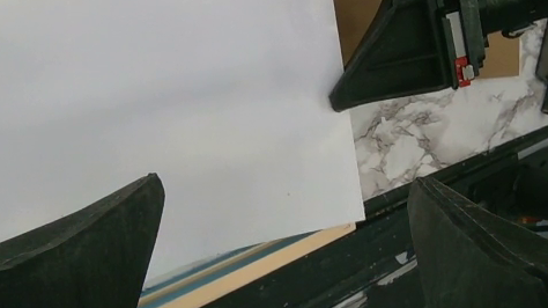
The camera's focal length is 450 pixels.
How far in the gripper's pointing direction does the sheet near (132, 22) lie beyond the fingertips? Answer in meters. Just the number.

0.167

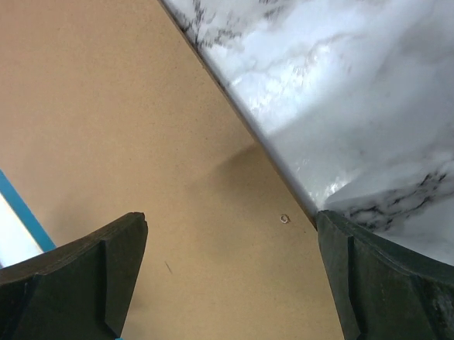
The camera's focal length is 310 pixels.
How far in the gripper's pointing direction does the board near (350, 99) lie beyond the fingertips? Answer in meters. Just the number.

0.019

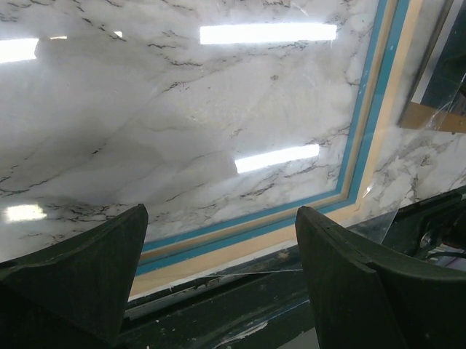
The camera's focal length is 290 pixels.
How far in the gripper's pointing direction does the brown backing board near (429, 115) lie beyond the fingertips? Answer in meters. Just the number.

0.150

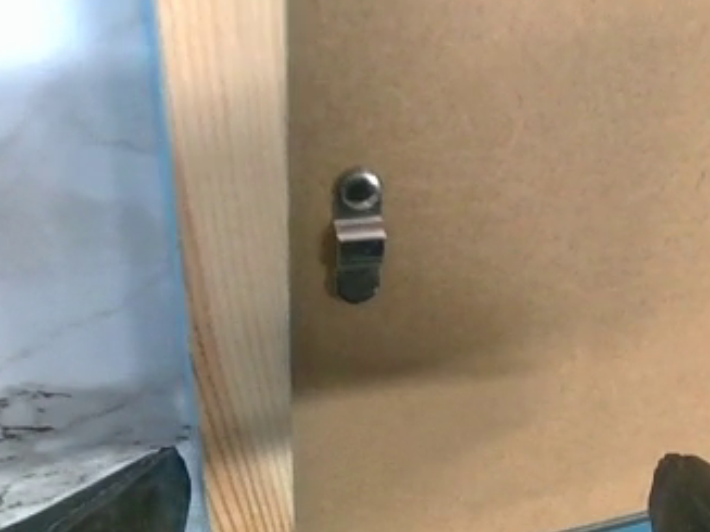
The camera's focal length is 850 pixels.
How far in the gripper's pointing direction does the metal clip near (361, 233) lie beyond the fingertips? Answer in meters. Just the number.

0.020

